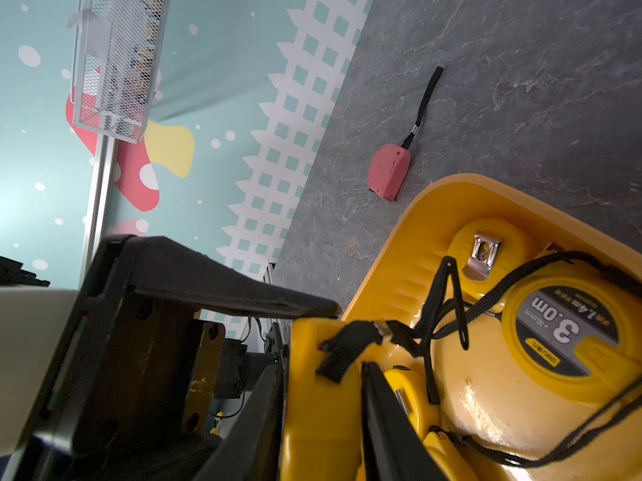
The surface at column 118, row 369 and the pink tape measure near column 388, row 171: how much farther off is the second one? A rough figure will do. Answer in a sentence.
The front-to-back separation from the surface at column 118, row 369 back to the pink tape measure near column 388, row 171 is 22 centimeters.
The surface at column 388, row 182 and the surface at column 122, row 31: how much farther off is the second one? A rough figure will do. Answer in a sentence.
The front-to-back separation from the surface at column 388, row 182 back to the surface at column 122, row 31 is 5 centimeters.
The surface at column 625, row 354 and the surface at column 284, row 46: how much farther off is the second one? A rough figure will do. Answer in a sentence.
The front-to-back separation from the surface at column 625, row 354 back to the surface at column 284, row 46 is 44 centimeters.
